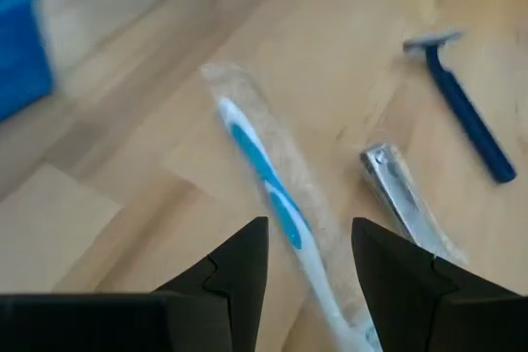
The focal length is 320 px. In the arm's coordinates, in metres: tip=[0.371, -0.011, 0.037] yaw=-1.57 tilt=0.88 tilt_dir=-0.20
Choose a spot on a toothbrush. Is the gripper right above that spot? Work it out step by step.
Toothbrush: at (287, 220)
Where the gripper would land: (282, 266)
Gap right in the image ≈ 0.001 m
Gap up in the image ≈ 0.019 m
Image right, in the arm's axes = (cos(yaw), sin(yaw)) = (cos(-1.57), sin(-1.57)) = (0.001, -1.000)
Image up, in the arm's axes = (-sin(yaw), cos(yaw)) = (1.000, 0.001)
Move = gap right · image right + gap up · image up = 0.001 · (0.001, -1.000) + 0.019 · (1.000, 0.001) = (0.019, -0.001) m
Target = tip + move = (0.371, -0.011) + (0.019, -0.001) = (0.390, -0.012) m
Distance to move = √(0.019² + (-0.001)²) = 0.019 m
Lined up (within 0.02 m)? 0.019 < 0.02, so yes
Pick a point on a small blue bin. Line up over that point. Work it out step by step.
Small blue bin: at (10, 73)
Where the gripper would land: (282, 266)
Gap right in the image ≈ -0.123 m
Gap up in the image ≈ 0.066 m
Image right, in the arm's axes = (cos(yaw), sin(yaw)) = (cos(-1.57), sin(-1.57)) = (0.001, -1.000)
Image up, in the arm's axes = (-sin(yaw), cos(yaw)) = (1.000, 0.001)
Move = gap right · image right + gap up · image up = -0.123 · (0.001, -1.000) + 0.066 · (1.000, 0.001) = (0.066, 0.123) m
Target = tip + move = (0.371, -0.011) + (0.066, 0.123) = (0.437, 0.112) m
Distance to move = √(0.066² + 0.123²) = 0.140 m
Already lined up (within 0.02 m)? 0.140 ≥ 0.02, so no
